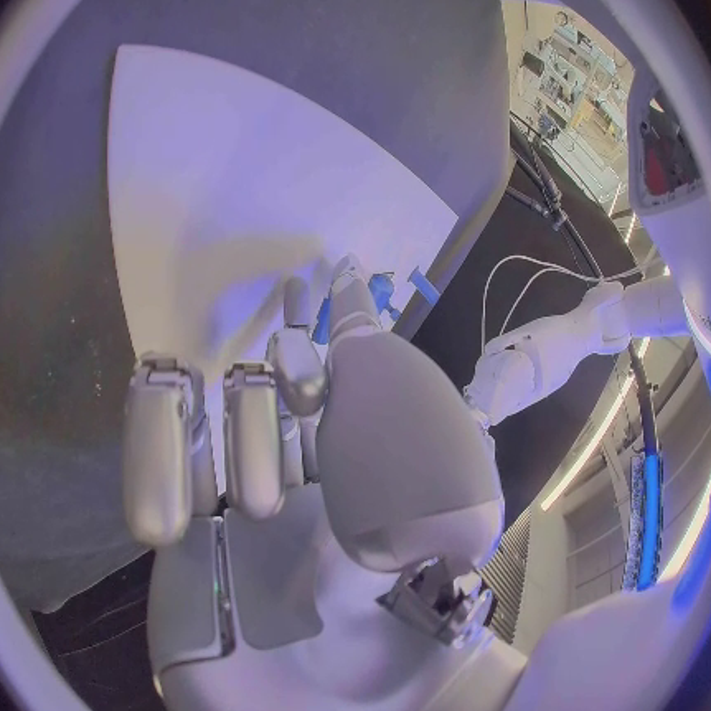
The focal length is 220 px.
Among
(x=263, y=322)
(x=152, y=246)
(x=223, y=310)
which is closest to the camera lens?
(x=152, y=246)

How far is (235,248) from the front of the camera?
0.276 feet

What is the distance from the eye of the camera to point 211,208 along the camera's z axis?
0.065m

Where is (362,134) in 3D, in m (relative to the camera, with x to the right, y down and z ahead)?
(0.005, -0.092, 0.094)

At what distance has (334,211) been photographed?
4.58 inches

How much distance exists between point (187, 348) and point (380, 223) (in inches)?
5.77

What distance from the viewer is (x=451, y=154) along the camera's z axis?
17.2 centimetres

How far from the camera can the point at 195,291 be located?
0.263 feet

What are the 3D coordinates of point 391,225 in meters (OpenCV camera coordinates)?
(0.031, -0.086, 0.172)

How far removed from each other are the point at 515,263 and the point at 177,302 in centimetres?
80.7

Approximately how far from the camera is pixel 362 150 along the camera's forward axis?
0.101 meters

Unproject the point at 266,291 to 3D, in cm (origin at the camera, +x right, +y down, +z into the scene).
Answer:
(-5.0, -2.9, 11.6)

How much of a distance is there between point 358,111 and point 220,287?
97 mm

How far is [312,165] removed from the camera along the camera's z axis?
0.284ft

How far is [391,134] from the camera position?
4.24 inches

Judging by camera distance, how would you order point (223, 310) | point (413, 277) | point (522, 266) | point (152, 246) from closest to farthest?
point (152, 246) < point (223, 310) < point (413, 277) < point (522, 266)

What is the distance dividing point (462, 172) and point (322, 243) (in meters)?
0.214

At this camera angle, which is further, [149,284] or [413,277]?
[413,277]

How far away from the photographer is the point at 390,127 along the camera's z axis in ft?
0.341

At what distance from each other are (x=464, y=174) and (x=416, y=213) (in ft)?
0.365

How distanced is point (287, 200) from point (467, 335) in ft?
2.456

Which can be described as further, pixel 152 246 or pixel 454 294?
pixel 454 294
